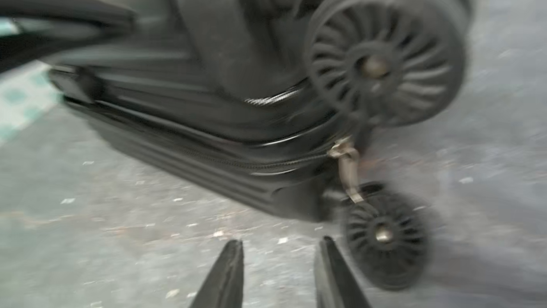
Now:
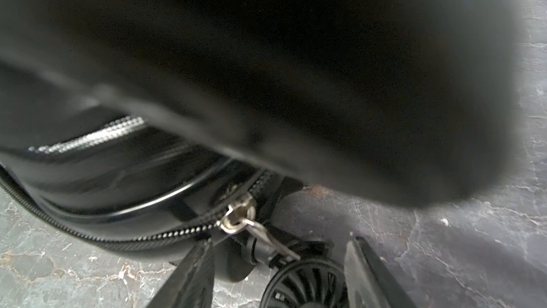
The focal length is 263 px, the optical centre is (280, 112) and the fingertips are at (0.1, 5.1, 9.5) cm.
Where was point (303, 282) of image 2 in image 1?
[372, 205]
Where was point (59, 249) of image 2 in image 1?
[163, 221]
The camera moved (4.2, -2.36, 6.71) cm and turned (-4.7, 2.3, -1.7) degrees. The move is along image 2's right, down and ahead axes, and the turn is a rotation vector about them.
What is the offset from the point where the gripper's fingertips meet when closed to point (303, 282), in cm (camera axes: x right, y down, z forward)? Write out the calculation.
Match in image 1: (372, 205)
Lens distortion: small
Corrected for the turn = (372, 205) rotated by (4.7, -2.3, 1.7) degrees = (356, 183)
Disparity in y = 183 - 282 = -99 px
Pixels from centre = 183 - 112 = 71 px
Depth = (focal length · move down - pixels from centre · move ahead) / disparity = (263 · (-2.36) - 71 · 6.71) / (-99) = (-620.68 - 476.41) / (-99) = -1097.09 / (-99) = 11.1 cm
Right of the camera ≈ 1.0 cm
Down from the camera ≈ 6.7 cm
Offset = (right, down, depth) - fingertips = (1.0, 6.7, 11.1) - (0.1, 5.1, 9.5) = (0.9, 1.6, 1.6) cm
Between the fingers? no
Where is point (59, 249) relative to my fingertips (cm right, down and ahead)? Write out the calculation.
Match in image 1: (163, 221)
Lens distortion: small
Corrected for the turn = (163, 221) rotated by (4.7, -2.3, 1.7) degrees = (151, 195)
Disparity in x = 151 - 59 = 92 px
Pixels from centre = 151 - 280 = -129 px
Depth = (focal length · move right - pixels from centre · move ahead) / disparity = (263 · 4.2 - (-129) · 6.71) / 92 = (1104.6 - (-865.59)) / 92 = 1970.19 / 92 = 21.4 cm
Right of the camera ≈ -18.0 cm
Down from the camera ≈ 10.5 cm
Offset = (right, down, depth) - fingertips = (-18.0, 10.5, 21.4) - (0.1, 5.1, 9.5) = (-18.1, 5.4, 11.9) cm
Between the fingers? no
